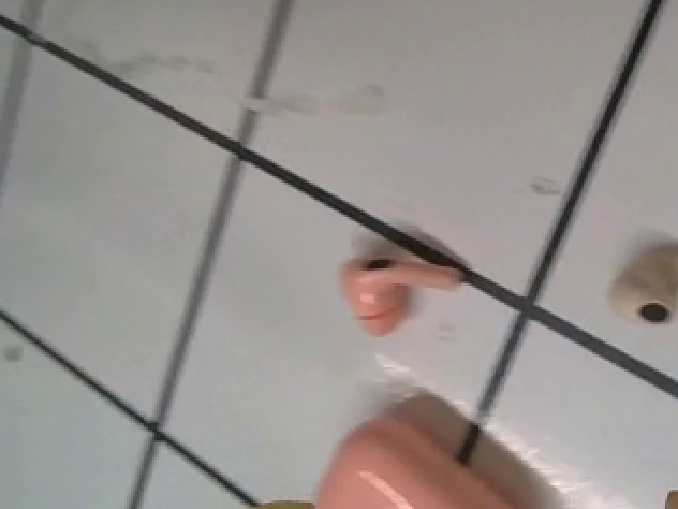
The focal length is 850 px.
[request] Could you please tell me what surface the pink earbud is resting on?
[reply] The pink earbud is resting on a white tiled surface with dark grout lines.
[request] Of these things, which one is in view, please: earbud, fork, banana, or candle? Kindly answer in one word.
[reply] Earbud
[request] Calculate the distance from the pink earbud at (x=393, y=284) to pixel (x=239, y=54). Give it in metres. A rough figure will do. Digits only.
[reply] 0.09
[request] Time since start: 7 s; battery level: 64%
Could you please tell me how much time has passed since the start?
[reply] 7 s
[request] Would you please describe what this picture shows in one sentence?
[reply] The picture shows a pink earbud on white tiles with dark grout, with a smooth, rounded pink object at the bottom and a beige object with a dark spot at the right edge.
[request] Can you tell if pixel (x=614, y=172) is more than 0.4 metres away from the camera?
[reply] No.
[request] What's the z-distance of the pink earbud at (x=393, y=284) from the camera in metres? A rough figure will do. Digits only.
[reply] 0.22
